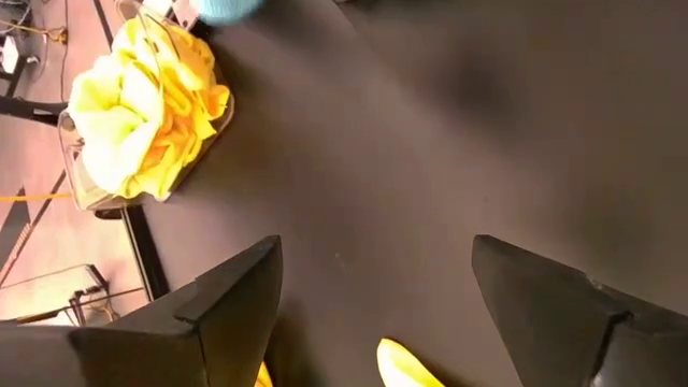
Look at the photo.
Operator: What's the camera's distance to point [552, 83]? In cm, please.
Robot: around 25 cm
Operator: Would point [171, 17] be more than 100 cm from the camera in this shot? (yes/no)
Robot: no
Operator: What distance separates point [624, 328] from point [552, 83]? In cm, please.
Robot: around 25 cm
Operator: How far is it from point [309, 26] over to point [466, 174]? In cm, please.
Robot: around 24 cm
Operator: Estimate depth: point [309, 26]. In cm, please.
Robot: around 39 cm
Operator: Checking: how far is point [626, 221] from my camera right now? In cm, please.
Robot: around 23 cm
